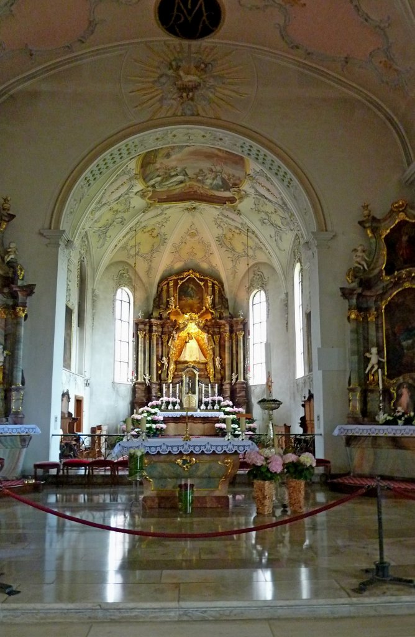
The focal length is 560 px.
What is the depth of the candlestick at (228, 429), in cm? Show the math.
Opposite edges: (228, 416), (228, 439)
Actual span: about 39.2 cm
Span in pixels = 439 - 416 = 23 px
Depth = focal length * actual span / span in pixels = 560 * 39.2 / 23 = 954.4 cm
